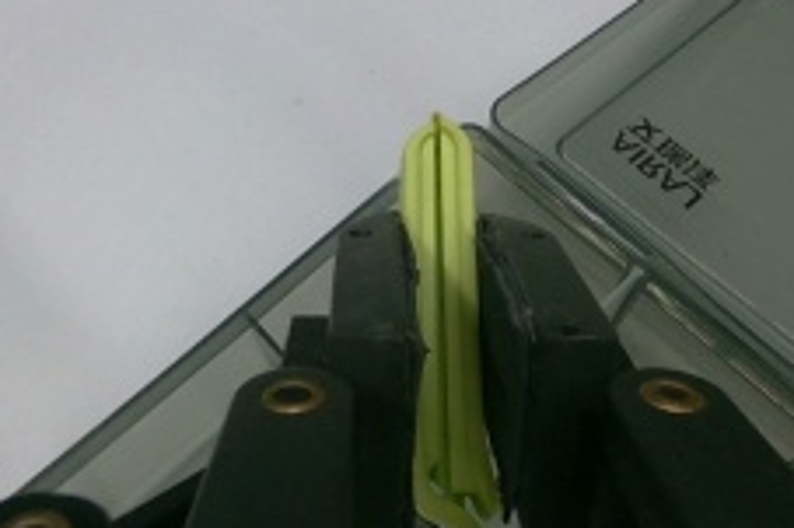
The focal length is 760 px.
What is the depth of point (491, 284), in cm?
8.4
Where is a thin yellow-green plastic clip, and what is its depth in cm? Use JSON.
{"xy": [456, 494], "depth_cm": 8.4}
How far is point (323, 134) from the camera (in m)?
0.215
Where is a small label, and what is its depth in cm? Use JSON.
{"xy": [652, 152], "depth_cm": 19.5}
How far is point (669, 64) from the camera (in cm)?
20.8
